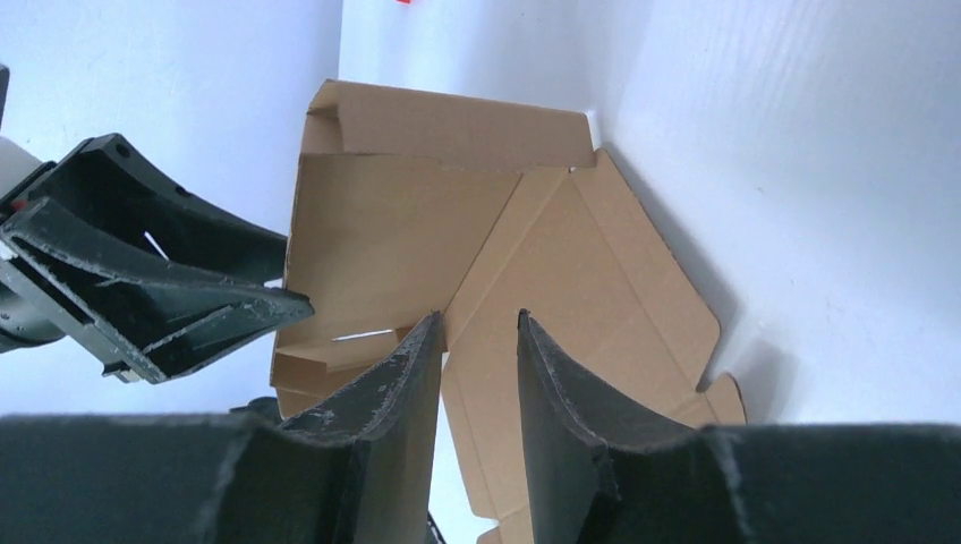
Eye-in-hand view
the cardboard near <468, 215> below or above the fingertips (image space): Above.
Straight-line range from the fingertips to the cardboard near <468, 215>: 15.2 cm.
